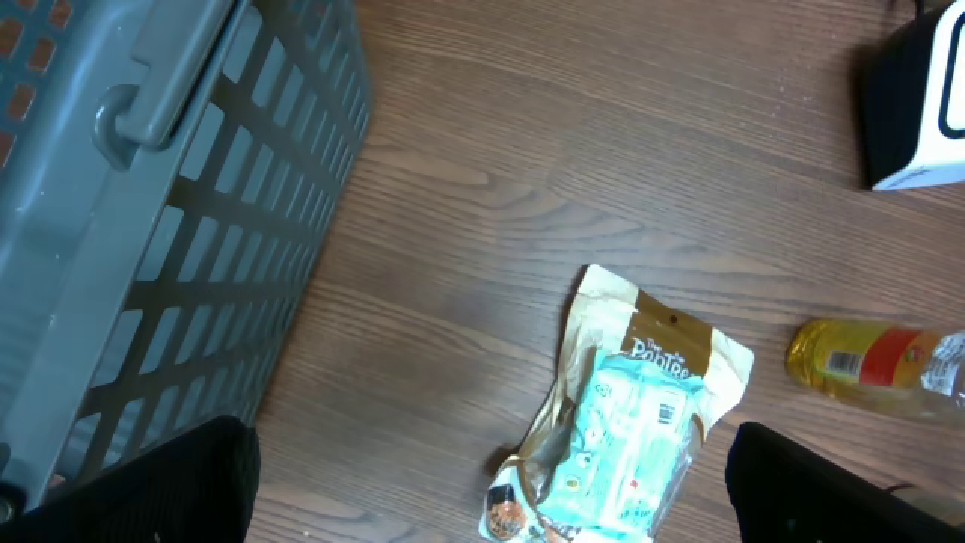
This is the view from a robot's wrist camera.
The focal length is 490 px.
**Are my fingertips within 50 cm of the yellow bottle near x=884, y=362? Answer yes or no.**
Yes.

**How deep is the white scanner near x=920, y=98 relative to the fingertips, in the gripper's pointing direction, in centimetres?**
28.9 cm.

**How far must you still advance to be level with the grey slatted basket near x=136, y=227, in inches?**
2.4 in.

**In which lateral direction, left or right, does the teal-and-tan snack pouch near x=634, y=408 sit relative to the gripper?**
Right.

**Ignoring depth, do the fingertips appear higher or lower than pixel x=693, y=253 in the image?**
Lower.

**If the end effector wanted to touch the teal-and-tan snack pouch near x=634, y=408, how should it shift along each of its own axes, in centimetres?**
Right 10.4 cm, down 16.0 cm and forward 19.1 cm.

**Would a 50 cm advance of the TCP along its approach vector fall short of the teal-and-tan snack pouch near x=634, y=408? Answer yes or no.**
No.

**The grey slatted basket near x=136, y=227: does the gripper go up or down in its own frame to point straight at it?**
Up.

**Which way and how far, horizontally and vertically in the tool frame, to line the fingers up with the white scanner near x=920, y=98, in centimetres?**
Right 30.5 cm and up 3.2 cm.

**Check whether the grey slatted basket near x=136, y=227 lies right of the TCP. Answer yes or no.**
No.

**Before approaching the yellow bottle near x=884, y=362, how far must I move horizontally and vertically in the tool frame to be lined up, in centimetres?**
Right 25.7 cm and down 11.7 cm.

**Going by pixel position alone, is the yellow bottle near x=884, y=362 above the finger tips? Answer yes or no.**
Yes.

